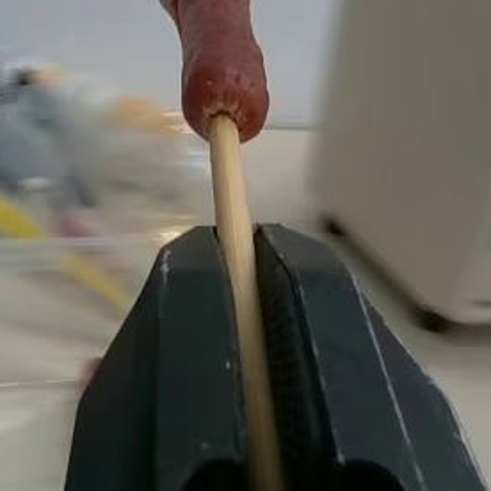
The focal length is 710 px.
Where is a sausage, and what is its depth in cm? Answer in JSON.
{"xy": [207, 0], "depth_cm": 14.2}
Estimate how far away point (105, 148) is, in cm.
39.3
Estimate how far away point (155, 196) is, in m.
0.398
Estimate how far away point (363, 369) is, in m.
0.065
